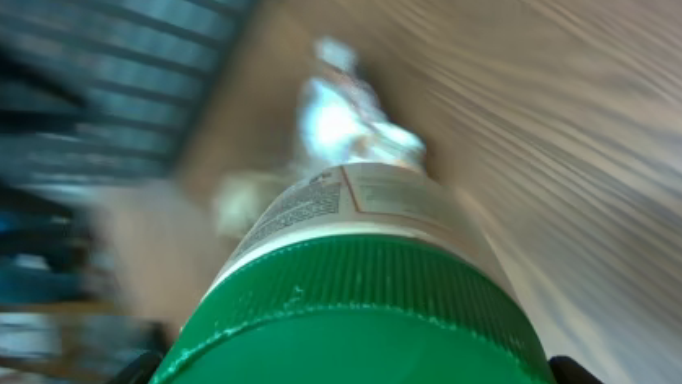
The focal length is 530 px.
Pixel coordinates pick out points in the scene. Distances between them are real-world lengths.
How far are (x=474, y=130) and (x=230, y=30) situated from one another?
307 mm

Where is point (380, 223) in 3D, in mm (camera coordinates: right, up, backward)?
(7, -5, -87)

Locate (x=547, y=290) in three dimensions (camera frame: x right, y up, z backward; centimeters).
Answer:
(12.5, -5.9, -31.2)

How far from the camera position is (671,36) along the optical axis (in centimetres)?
28.1

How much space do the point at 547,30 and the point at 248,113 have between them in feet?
1.07

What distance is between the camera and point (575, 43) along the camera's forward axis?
12.55 inches

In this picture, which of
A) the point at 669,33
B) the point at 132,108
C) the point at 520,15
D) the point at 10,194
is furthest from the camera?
the point at 132,108

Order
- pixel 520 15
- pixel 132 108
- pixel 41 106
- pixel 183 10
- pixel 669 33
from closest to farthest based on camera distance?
pixel 669 33 < pixel 41 106 < pixel 520 15 < pixel 183 10 < pixel 132 108

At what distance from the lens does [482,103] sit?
14.21 inches

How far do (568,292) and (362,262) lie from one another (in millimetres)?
269

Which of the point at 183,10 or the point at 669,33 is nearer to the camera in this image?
the point at 669,33

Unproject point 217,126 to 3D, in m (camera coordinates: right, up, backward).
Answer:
(-0.137, 0.074, -0.600)

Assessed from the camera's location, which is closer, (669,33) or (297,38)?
(669,33)

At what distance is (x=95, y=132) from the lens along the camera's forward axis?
54.6cm

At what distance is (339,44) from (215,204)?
0.23 meters

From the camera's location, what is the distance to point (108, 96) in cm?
52.7

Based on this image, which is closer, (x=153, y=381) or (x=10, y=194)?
(x=153, y=381)

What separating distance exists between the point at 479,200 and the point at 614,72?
11.5cm

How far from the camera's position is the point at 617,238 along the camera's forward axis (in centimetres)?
28.8

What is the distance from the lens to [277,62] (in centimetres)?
53.4

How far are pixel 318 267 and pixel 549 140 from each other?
0.29 m

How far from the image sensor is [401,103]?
41.3 cm

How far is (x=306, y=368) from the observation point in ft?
0.22
